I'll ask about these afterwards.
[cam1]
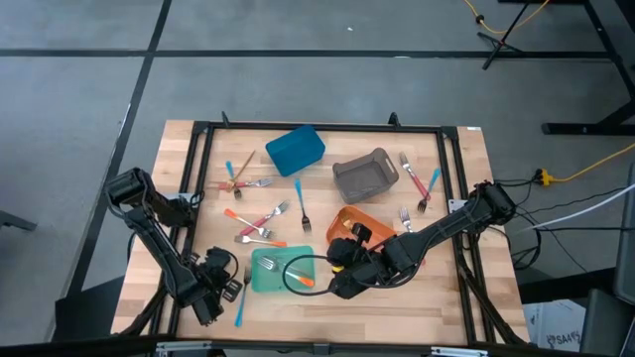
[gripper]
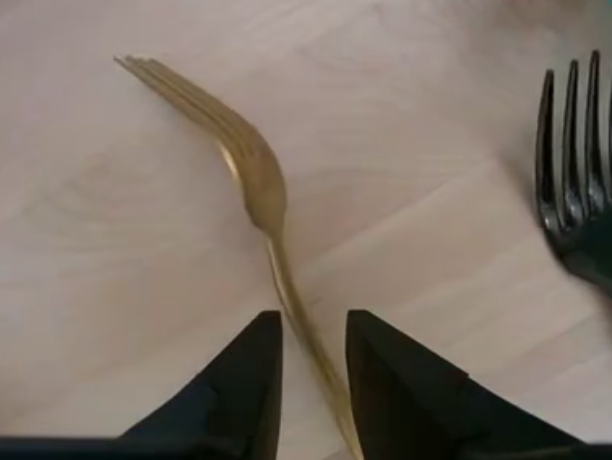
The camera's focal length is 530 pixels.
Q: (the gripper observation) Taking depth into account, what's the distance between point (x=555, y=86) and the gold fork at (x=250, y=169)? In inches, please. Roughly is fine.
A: 3
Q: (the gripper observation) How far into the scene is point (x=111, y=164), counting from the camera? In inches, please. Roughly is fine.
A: 5
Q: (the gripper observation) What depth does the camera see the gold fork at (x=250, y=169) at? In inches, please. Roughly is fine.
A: 5
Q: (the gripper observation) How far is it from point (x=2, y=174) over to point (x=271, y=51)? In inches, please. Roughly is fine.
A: 3
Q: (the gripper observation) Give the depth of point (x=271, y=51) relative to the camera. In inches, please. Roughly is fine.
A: 5
